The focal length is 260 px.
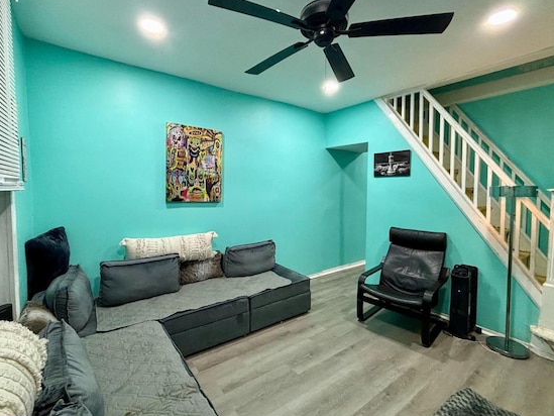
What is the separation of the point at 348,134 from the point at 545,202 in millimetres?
2450

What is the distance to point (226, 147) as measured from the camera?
328cm

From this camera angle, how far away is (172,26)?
1.94m

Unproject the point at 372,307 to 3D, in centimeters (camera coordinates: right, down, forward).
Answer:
(121, 125, 331)

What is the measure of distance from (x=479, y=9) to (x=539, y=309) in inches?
103

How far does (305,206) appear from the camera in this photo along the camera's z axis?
417 cm

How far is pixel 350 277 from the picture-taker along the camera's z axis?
14.5 ft

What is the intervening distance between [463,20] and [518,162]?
2348 millimetres

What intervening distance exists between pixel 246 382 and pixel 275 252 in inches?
75.0

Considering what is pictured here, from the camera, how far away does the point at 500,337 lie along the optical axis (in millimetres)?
2630

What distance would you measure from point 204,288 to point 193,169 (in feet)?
4.48

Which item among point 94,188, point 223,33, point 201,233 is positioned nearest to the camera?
point 223,33

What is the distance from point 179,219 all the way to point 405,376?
2646mm

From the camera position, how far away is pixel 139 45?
86.9 inches

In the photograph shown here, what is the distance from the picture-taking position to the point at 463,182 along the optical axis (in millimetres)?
2932

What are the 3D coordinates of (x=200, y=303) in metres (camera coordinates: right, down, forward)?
(-0.71, 0.88, 2.38)

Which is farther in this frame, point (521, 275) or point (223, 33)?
point (521, 275)

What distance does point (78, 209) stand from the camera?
7.93 ft

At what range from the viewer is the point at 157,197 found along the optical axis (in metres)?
2.84

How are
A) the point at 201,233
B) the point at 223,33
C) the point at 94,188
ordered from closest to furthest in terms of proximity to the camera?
the point at 223,33, the point at 94,188, the point at 201,233

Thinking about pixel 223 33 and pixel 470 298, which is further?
pixel 470 298

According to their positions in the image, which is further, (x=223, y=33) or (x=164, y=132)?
(x=164, y=132)

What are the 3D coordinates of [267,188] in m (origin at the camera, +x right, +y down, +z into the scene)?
(-0.14, -0.30, 3.72)
